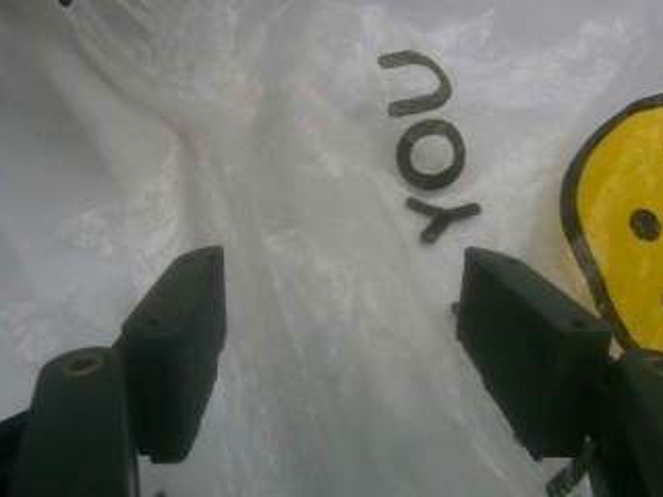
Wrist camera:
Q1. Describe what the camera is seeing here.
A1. The view is filled by a wrinkled, whitish plastic sheet or bag with dark printed lettering and part of a yellow printed face at the right edge. Two dark gripper fingers reach in from the lower left and lower right, with nothing held between them.

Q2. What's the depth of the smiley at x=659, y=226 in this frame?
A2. 16.7 centimetres

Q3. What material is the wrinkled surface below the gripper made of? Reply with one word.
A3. Plastic

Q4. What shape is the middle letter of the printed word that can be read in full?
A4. It is a round ring.

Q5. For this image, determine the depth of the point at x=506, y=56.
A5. 21.0 centimetres

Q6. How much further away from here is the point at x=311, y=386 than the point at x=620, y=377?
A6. 7.6 centimetres

